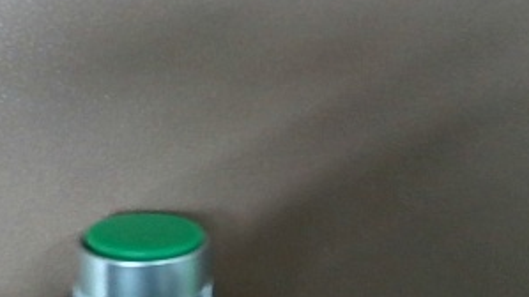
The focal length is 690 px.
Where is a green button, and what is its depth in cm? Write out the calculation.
Pixel: (138, 236)
Opposite edges: (85, 236), (204, 236)
Span in pixels = 204 - 85 = 119 px
Physical span ~ 2.5 cm
Depth = focal length * physical span / span in pixels = 690 * 2.5 / 119 = 14.5 cm
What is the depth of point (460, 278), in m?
0.160
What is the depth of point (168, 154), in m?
0.154
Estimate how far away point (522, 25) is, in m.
0.152
